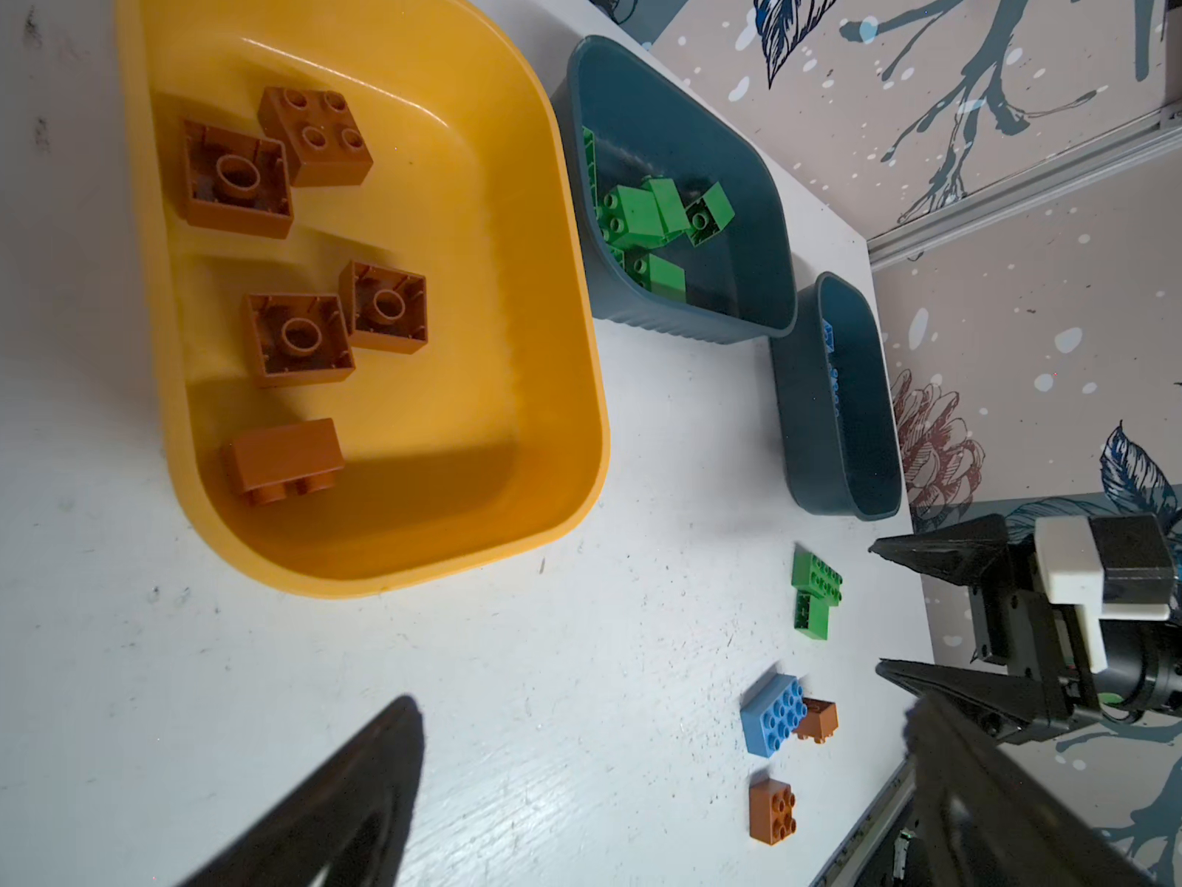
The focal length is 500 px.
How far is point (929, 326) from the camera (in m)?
0.832
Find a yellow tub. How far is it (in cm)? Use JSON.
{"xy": [472, 423], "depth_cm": 27.0}
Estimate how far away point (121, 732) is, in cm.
16.5
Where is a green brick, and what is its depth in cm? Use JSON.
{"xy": [664, 189], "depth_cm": 38.3}
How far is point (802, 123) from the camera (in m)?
0.605
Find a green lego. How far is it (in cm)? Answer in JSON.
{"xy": [817, 580], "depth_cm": 49.0}
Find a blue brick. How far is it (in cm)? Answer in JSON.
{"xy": [773, 712], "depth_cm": 40.0}
